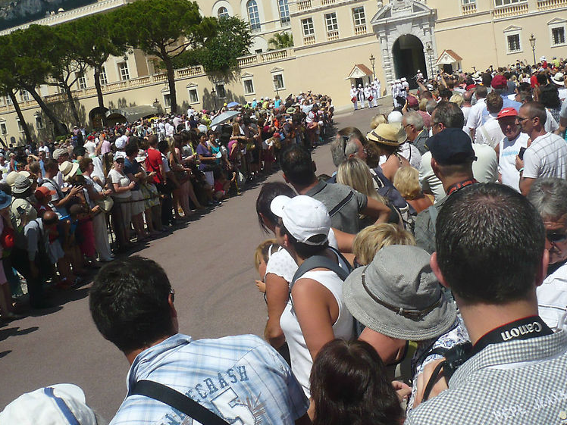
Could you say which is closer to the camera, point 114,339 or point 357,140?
point 114,339

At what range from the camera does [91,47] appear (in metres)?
53.7

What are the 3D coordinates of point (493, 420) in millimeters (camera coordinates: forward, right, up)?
(1423, 504, -499)

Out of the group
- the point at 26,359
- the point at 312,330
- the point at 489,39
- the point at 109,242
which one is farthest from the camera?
the point at 489,39

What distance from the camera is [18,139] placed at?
235 ft

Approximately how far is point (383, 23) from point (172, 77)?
19.9 meters

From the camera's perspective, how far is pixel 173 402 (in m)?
2.17

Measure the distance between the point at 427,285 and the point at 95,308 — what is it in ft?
4.90

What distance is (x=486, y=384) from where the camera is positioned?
4.79ft

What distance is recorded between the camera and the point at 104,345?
22.3ft

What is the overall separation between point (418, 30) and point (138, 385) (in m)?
47.8

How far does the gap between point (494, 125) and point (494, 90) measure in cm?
201

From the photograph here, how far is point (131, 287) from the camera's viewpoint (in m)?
2.53

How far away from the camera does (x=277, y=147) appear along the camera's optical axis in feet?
62.6

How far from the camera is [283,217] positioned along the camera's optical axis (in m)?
3.53

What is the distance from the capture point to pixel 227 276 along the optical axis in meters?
8.72

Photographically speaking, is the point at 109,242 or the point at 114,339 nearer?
the point at 114,339

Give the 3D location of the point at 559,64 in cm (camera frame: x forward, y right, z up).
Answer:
(3341, 1571, 847)

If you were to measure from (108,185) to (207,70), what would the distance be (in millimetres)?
46801

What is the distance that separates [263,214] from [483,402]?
2.98m

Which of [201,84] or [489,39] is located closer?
[489,39]

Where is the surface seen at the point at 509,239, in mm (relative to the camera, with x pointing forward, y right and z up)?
(1617, 619, -75)

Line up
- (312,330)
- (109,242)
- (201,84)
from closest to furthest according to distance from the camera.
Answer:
(312,330) → (109,242) → (201,84)
